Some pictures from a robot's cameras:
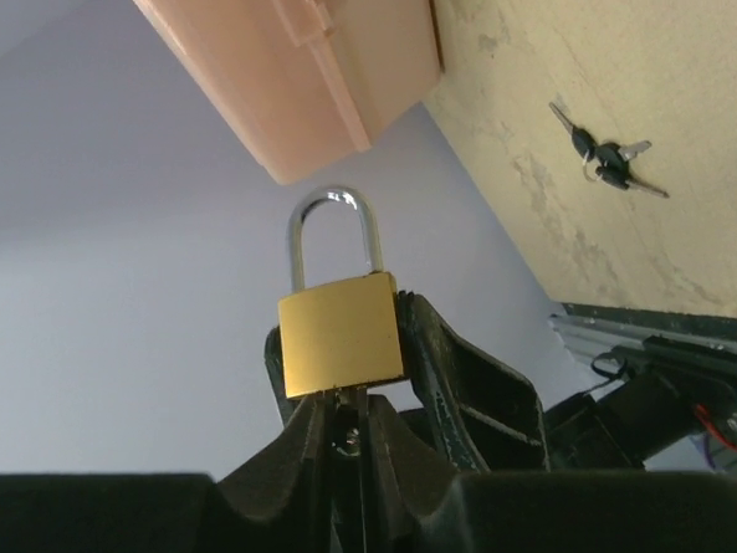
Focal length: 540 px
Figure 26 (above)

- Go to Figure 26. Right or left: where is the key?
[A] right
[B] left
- A
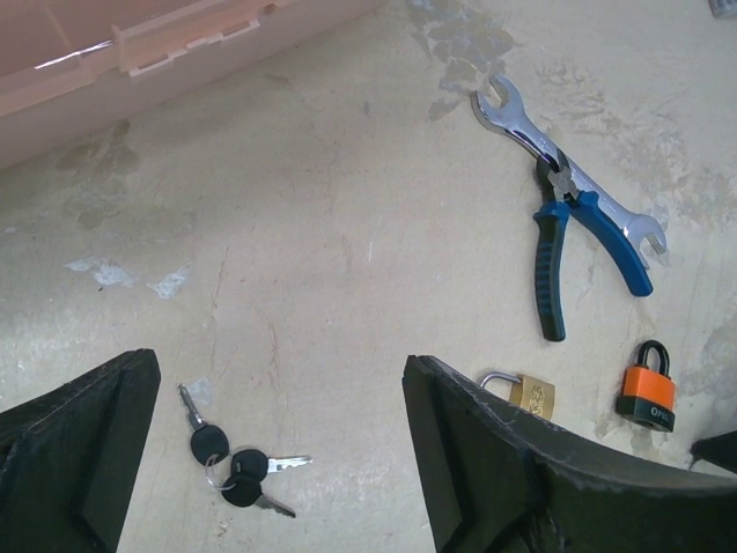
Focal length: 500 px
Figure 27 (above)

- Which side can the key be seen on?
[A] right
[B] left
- B
